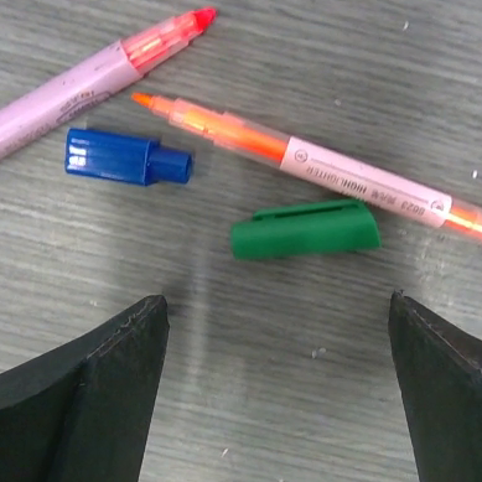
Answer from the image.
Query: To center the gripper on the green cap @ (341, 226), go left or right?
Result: right
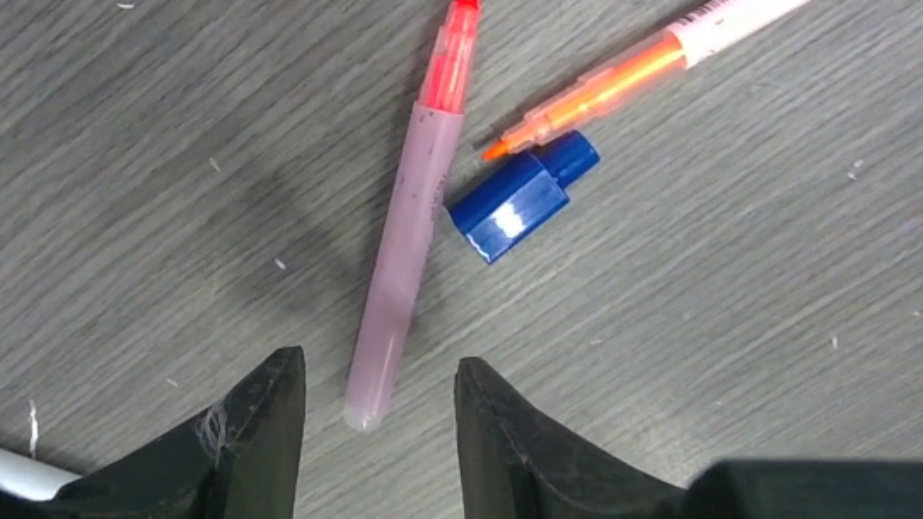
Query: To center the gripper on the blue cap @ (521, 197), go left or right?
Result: right
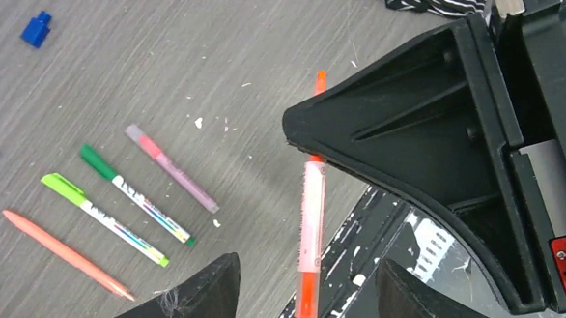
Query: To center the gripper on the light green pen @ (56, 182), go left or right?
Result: left
